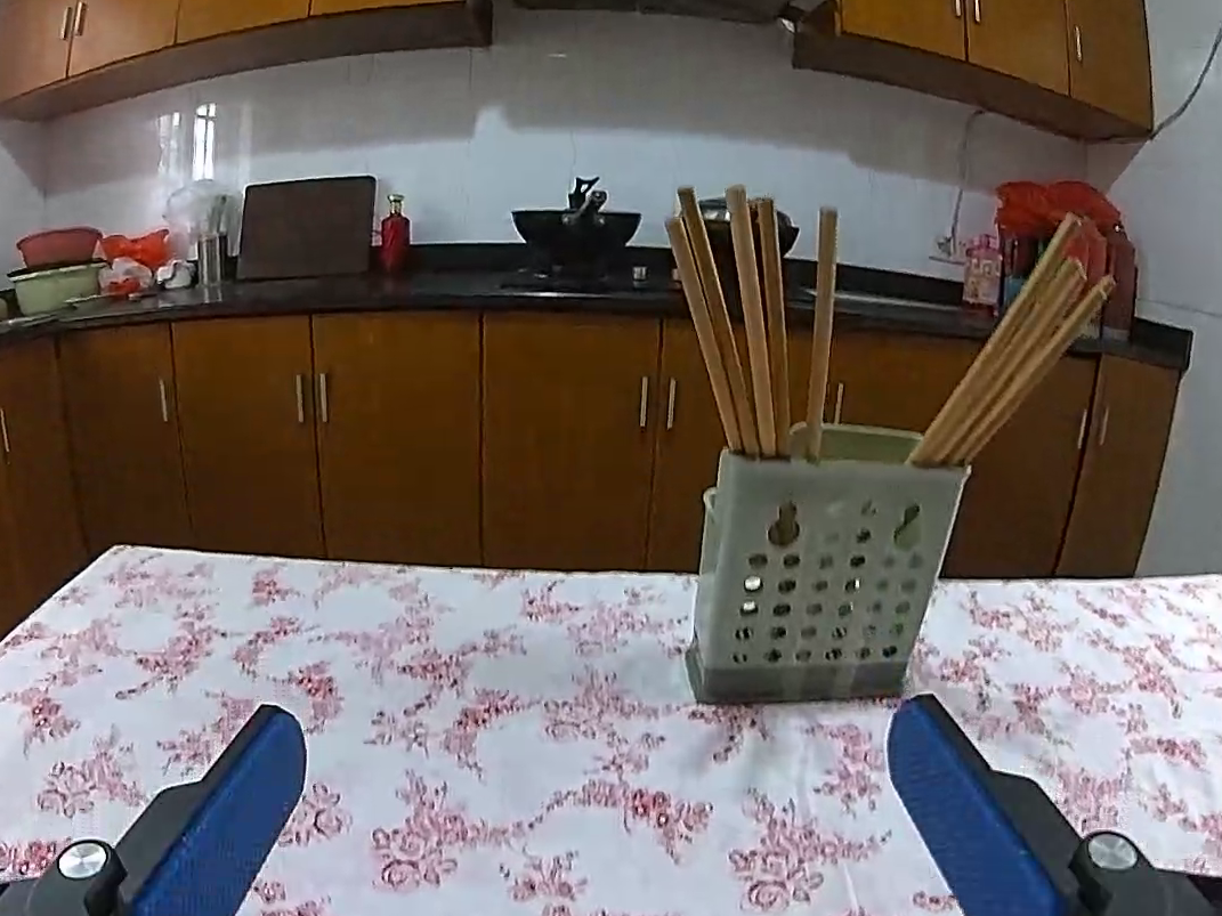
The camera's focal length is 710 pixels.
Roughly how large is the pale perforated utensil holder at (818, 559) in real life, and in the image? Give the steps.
True size: about 15.3 cm
Edge pixels: (812, 700), (842, 426)
Size in pixels = sqrt((842 - 812)^2 + (700 - 426)^2) = 276 px
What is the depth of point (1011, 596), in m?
0.499
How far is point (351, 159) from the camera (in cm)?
178.0
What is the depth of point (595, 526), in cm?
158.7
